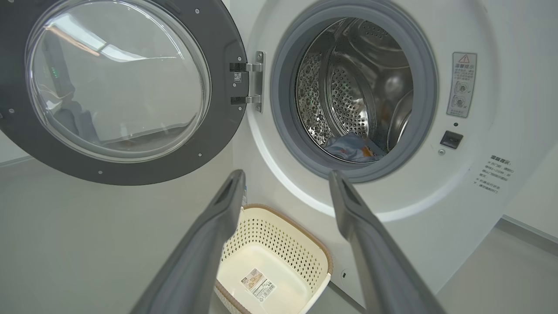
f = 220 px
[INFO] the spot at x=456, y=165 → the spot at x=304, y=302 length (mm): 389
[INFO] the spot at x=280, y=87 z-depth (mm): 444
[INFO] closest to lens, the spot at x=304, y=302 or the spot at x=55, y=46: spot at x=55, y=46
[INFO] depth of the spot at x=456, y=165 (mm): 274
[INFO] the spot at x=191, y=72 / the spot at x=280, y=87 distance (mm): 172
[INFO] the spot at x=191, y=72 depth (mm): 367
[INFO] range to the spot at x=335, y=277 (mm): 486
